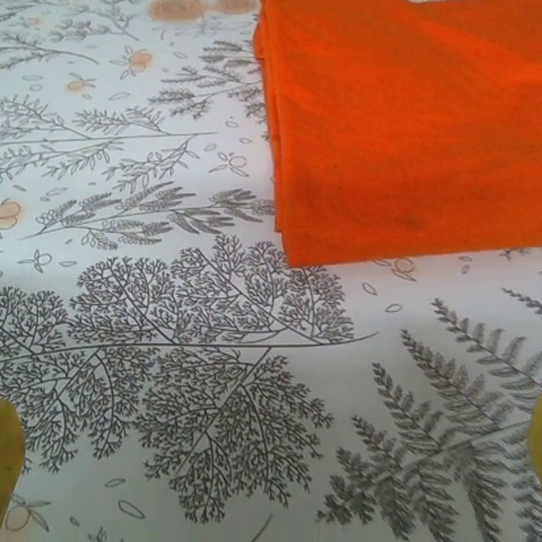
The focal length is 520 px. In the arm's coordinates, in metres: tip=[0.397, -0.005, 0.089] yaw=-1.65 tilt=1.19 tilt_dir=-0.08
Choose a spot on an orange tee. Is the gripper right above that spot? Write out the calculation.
Orange tee: pixel (512, 120)
Where the gripper would land: (277, 526)
Error right in the image ≈ 0.120 m
Error up in the image ≈ 0.168 m
Image right, in the arm's axes = (cos(yaw), sin(yaw)) = (cos(-1.65), sin(-1.65)) = (-0.079, -0.997)
Image up, in the arm's axes = (-sin(yaw), cos(yaw)) = (0.997, -0.079)
Move = error right * image right + error up * image up = 0.120 * (-0.079, -0.997) + 0.168 * (0.997, -0.079) = (0.158, -0.133) m
New position = tip + move = (0.397, -0.005) + (0.158, -0.133) = (0.555, -0.138) m
Distance to move = sqrt(0.158^2 + (-0.133)^2) = 0.207 m
Lined up (within 0.02 m)? 0.207 >= 0.02, so no
